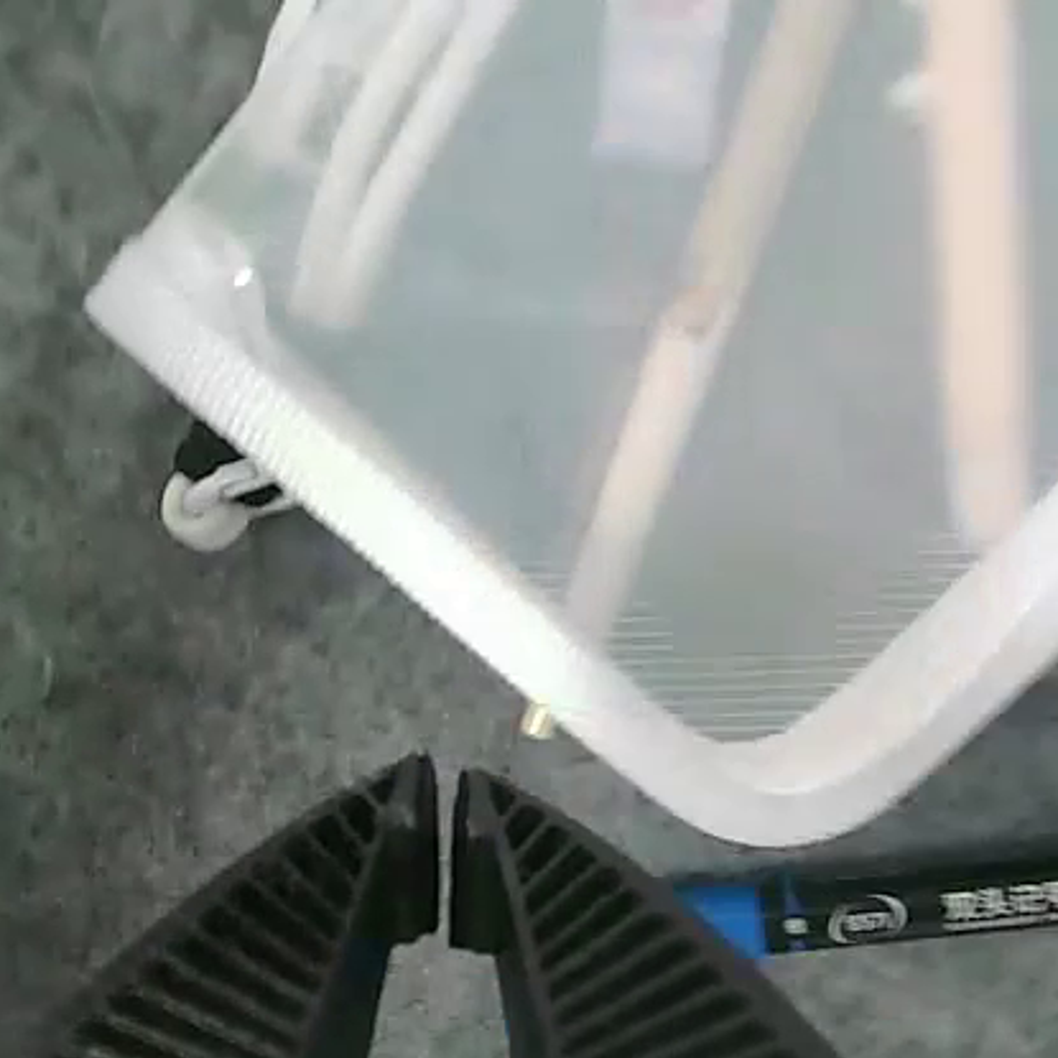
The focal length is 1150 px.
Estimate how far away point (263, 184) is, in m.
0.184
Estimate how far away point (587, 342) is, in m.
0.179
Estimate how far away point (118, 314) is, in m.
0.187
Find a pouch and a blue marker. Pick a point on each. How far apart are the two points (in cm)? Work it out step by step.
Pouch: pixel (789, 358), depth ≈ 17.8 cm
Blue marker: pixel (970, 898), depth ≈ 17.7 cm
Gap in the image plane ≈ 8.8 cm
Depth gap = 17.8 - 17.7 = 0.1 cm
Total distance = √(gap in the image plane² + depth gap²) = √(8.8² + 0.1²) = 8.8 cm
